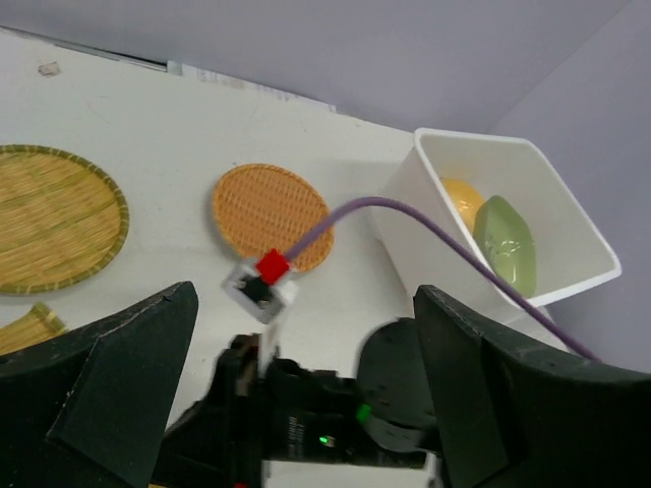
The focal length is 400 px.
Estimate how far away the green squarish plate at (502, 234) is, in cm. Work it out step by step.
Actual span ≈ 15.3 cm
Edges: (483, 205), (535, 286)
Span in the image = √((535 − 483)² + (286 − 205)²) = 96 px
Distance from the camera = focal length × actual span ÷ span in the image = 400 × 15.3 ÷ 96 = 63.8 cm
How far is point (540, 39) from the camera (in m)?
0.764
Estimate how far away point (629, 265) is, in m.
0.709
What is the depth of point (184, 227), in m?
0.496
